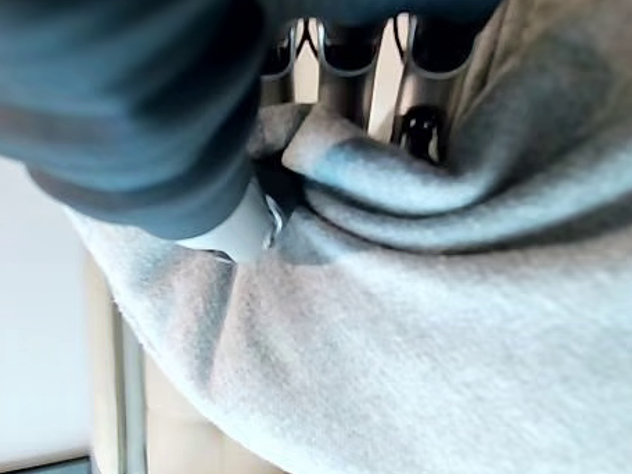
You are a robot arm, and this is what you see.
Measured in 3D, the distance from the surface at column 225, row 15 to the surface at column 128, row 198 is 3.2 centimeters.
From the surface at column 559, row 104 to the surface at column 379, row 409 it is 8.6 centimeters.
Given the surface at column 112, row 25 and the surface at column 290, row 240, the farther one from the lens is the surface at column 290, row 240.
Measured from the camera, the surface at column 225, row 15 is 5.8 centimeters away.
The segment joining the surface at column 290, row 240 and the surface at column 112, row 25 has a length of 7.2 centimeters.
Relative to the camera, the surface at column 559, row 104 sits at a depth of 11.8 centimeters.
Measured from the camera, the closer of the surface at column 128, row 198 and the surface at column 379, row 409 is the surface at column 128, row 198.
